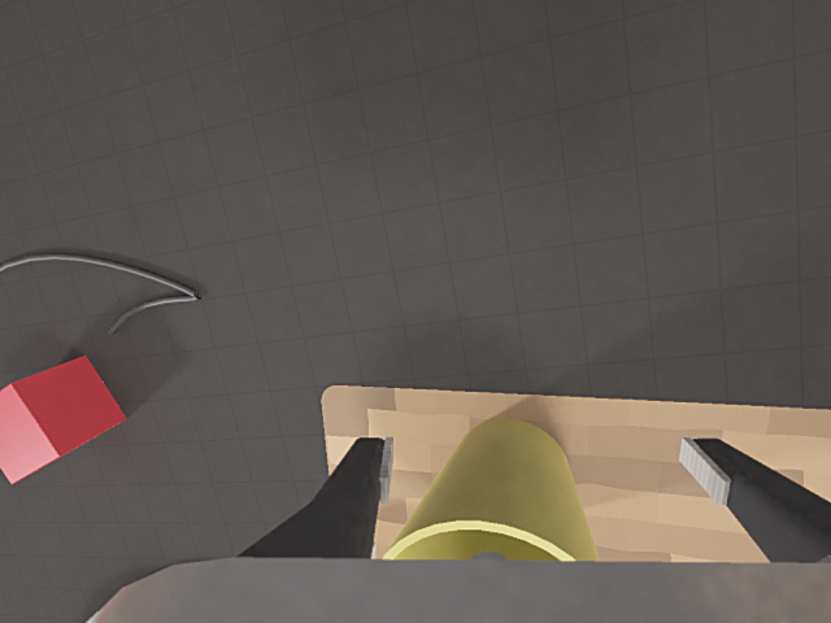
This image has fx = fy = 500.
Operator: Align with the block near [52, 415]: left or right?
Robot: left
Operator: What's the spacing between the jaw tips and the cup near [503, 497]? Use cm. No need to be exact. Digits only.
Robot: 7
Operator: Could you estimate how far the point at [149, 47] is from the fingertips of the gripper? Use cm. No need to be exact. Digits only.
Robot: 27
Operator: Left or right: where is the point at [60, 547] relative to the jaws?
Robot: left
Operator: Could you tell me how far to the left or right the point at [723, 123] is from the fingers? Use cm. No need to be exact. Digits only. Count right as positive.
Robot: 9
